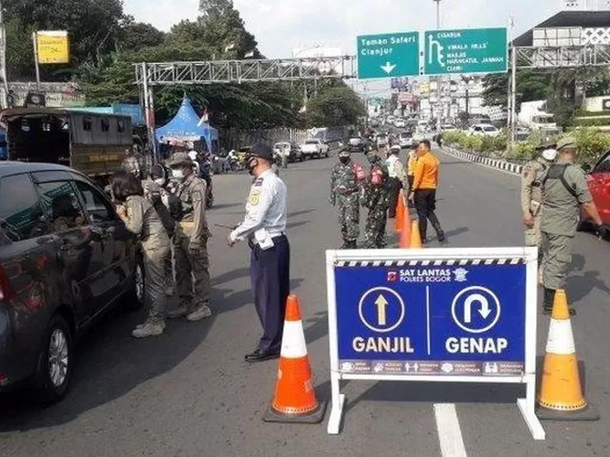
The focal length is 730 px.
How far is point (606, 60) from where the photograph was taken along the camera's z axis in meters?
35.1

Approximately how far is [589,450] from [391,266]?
1.48 m

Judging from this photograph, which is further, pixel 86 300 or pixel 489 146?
pixel 489 146

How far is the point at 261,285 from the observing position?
5.63 m

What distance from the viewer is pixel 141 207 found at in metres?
6.44

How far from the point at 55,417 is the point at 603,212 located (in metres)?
8.52

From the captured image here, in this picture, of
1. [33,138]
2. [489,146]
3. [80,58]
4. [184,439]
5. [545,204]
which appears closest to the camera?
[184,439]

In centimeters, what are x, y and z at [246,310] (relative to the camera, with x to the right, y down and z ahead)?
(-61, 85, 760)

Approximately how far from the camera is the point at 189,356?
599 centimetres

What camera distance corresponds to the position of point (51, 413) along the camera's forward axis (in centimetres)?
478

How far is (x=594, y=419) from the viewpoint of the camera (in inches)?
174

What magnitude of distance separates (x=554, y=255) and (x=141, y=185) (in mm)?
3854

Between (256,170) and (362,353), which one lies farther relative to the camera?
(256,170)

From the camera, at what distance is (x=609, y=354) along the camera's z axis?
18.8ft

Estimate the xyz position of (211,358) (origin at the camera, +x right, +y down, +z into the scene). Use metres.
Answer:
(-0.76, 1.06, 5.92)

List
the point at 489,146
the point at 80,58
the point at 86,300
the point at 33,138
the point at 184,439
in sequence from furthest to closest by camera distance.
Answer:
the point at 80,58 > the point at 489,146 > the point at 33,138 > the point at 86,300 > the point at 184,439

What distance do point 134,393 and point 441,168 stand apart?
96.2ft

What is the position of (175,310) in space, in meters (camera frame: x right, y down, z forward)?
(-1.34, 0.84, 7.48)

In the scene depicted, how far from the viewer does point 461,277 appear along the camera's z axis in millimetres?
4295

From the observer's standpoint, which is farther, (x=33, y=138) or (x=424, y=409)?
(x=33, y=138)

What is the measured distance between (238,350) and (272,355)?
16.4 inches

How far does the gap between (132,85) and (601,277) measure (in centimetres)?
3638

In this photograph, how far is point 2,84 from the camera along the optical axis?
107 feet
